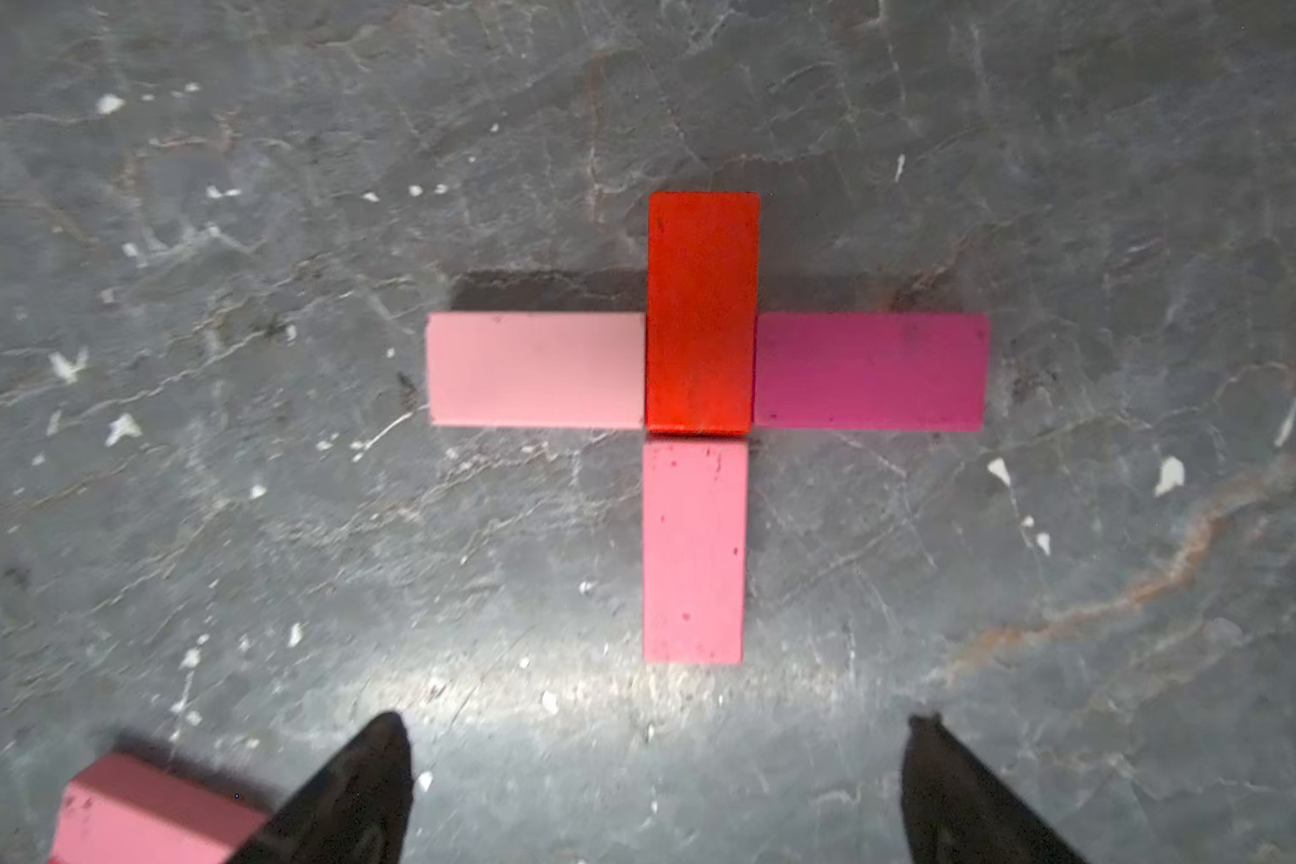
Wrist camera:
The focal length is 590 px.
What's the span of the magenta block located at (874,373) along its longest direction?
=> About 0.061 meters.
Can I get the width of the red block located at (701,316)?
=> About 0.029 meters.
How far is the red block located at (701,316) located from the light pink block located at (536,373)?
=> Close to 0.047 meters.
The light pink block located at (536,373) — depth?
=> Approximately 0.160 meters.
